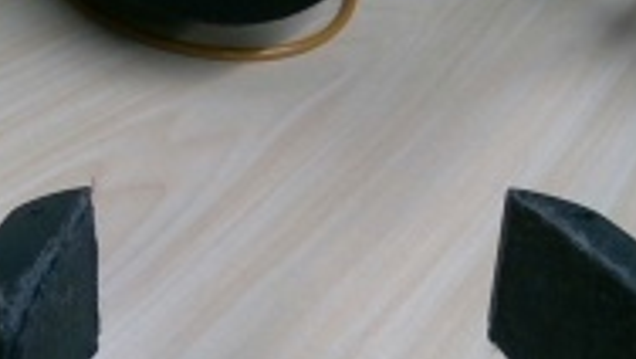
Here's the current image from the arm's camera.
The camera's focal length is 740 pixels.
Is the spot at pixel x=184, y=45 or the spot at pixel x=187, y=303 the nearer one? The spot at pixel x=187, y=303
Is the spot at pixel x=59, y=160 or the spot at pixel x=529, y=62 the nearer one? The spot at pixel x=59, y=160
Is the spot at pixel x=363, y=296 or the spot at pixel x=299, y=123 the nearer one? The spot at pixel x=363, y=296
dist the spot at pixel x=93, y=103 to the spot at pixel x=363, y=296? About 12.3 cm
Check whether the distance from the camera to the spot at pixel x=93, y=103 is below 10 cm. Reply YES or NO. NO
